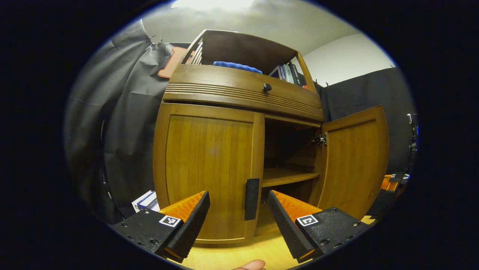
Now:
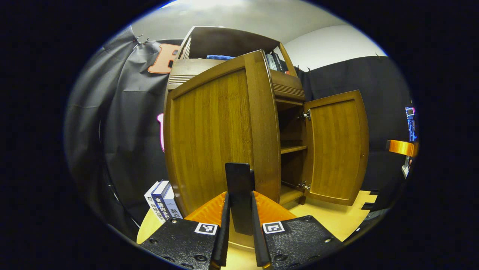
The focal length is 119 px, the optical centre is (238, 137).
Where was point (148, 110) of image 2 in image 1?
[153, 115]
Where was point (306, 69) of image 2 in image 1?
[324, 84]
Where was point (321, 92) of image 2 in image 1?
[338, 110]
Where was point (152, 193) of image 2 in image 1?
[139, 204]
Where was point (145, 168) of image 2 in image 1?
[143, 173]
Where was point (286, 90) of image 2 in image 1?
[303, 108]
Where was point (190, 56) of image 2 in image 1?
[201, 62]
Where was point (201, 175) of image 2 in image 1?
hidden
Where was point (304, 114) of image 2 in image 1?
[321, 138]
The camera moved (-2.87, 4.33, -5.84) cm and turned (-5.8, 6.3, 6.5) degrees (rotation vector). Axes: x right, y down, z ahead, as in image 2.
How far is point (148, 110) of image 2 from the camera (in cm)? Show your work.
Same point in image 1: (153, 115)
Lens distortion: too large to triangulate
Depth ≈ 49.4 cm
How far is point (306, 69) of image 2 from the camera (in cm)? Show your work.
Same point in image 1: (324, 84)
Lens distortion: too large to triangulate
Depth ≈ 118.7 cm
